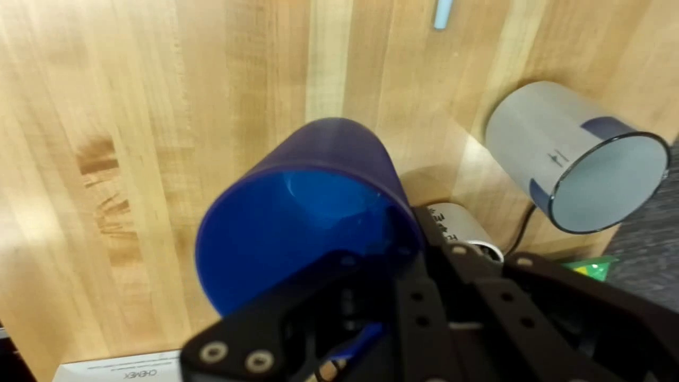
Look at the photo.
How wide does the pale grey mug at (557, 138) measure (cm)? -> Looks like 7.1 cm.
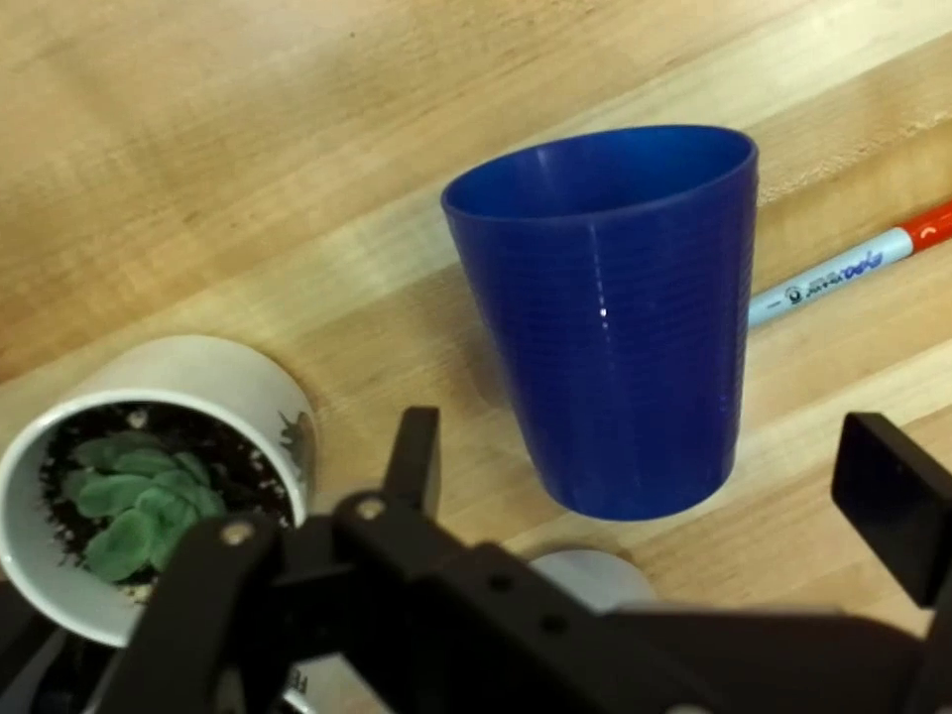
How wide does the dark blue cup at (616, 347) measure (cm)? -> Looks like 6.8 cm.
